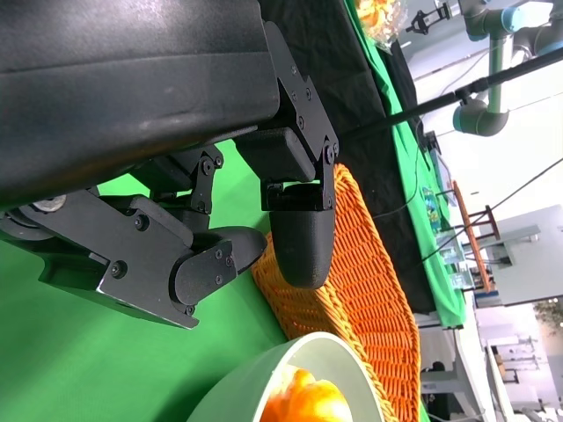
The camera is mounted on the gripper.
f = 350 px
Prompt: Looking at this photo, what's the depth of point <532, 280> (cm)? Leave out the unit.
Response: 131.7

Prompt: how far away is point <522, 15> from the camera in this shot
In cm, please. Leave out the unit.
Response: 116.5

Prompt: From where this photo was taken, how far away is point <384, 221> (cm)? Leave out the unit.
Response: 95.9

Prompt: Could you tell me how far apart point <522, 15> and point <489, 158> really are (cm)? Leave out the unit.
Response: 104.6

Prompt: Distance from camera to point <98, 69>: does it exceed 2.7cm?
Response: yes

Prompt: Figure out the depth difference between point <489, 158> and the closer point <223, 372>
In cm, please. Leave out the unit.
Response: 179.4

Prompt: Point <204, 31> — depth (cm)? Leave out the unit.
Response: 7.2

